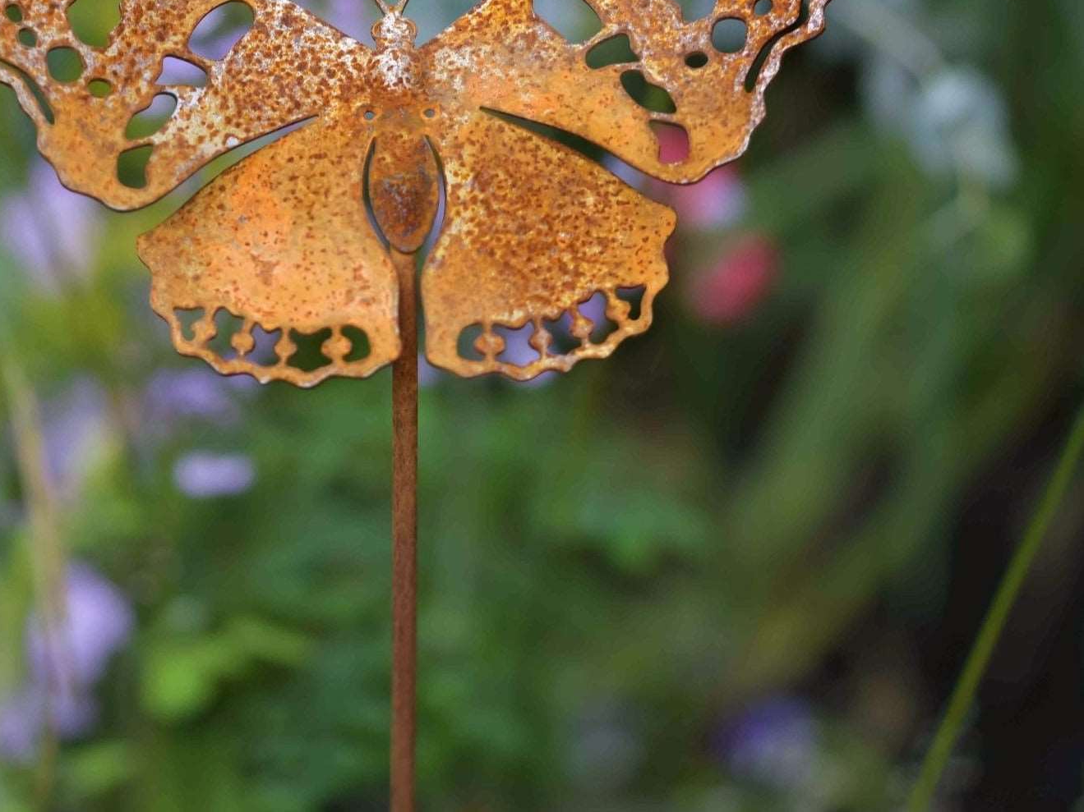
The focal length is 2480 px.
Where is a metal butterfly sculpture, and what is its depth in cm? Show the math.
Location: (402, 140)
Edges: (43, 154), (754, 126)
Size in the image = sqrt((754 - 43)^2 + (154 - 126)^2) = 712 px
Actual size: about 10.5 cm
Depth = focal length * actual size / size in the image = 2480 * 10.5 / 712 = 36.6 cm
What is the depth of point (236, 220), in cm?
36.6
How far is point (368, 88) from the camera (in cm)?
36.6
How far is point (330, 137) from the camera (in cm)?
36.7
